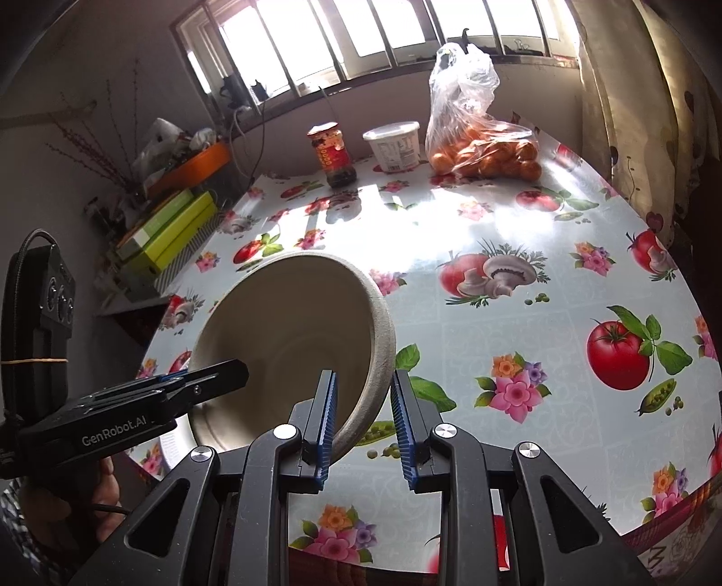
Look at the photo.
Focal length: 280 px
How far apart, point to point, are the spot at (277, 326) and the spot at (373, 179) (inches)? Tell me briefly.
It's about 17.4 in.
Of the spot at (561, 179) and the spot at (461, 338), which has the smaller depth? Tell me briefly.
The spot at (461, 338) is in front.
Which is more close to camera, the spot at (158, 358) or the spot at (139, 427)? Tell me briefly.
The spot at (139, 427), I think.
